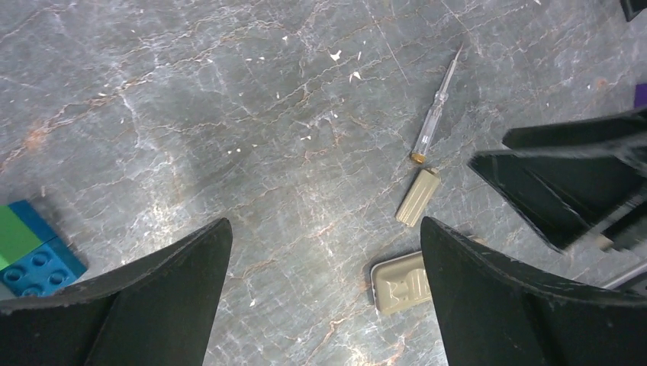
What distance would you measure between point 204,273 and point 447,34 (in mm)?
320

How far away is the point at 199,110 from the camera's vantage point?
0.257m

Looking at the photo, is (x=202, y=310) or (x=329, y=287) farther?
(x=329, y=287)

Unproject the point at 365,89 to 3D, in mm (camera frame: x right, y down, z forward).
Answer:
(33, -86, 301)

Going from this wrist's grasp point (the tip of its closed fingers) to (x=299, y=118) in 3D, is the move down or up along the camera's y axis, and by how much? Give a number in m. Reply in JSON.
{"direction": "up", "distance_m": 0.075}

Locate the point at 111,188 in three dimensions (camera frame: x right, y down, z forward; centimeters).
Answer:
(-16.0, 0.3, 24.2)

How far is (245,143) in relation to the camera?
271mm

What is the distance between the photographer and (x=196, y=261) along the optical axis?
0.358 feet

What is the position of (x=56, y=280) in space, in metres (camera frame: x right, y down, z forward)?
(-0.183, 0.065, 0.219)

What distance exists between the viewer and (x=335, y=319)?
31.4 centimetres

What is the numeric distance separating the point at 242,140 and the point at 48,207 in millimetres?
143

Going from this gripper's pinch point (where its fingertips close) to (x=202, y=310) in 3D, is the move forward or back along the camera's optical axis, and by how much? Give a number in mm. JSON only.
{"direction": "back", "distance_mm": 35}

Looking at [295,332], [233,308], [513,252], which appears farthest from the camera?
[513,252]

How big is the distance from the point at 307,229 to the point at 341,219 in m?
0.033

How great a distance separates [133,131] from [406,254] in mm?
265

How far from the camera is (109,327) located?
0.066 metres

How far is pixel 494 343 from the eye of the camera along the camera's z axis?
0.084m

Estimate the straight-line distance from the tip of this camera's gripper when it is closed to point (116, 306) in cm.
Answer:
9.2

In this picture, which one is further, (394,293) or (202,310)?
(394,293)

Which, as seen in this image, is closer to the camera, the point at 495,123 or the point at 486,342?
the point at 486,342

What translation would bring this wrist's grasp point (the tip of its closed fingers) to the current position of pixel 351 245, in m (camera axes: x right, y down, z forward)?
(0.023, 0.039, 0.163)

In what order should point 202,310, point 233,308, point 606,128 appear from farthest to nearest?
point 233,308
point 606,128
point 202,310

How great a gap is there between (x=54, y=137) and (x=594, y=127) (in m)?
0.381

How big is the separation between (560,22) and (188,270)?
464 mm

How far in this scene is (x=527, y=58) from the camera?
14.30 inches

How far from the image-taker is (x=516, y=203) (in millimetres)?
208

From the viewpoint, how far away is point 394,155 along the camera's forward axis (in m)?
0.318
